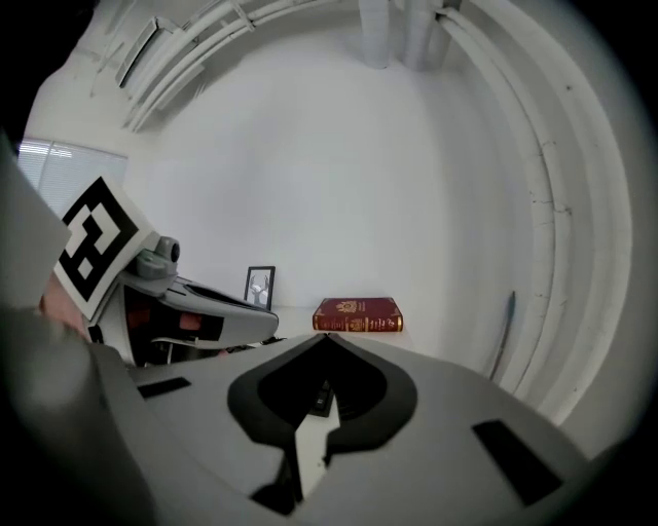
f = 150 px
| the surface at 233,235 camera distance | 28.8 inches. |
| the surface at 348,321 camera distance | 17.3 inches. |
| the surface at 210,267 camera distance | 31.5 inches. |
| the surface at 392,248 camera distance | 22.2 inches. |
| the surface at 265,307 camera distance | 24.9 inches. |
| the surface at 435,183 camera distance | 19.5 inches. |
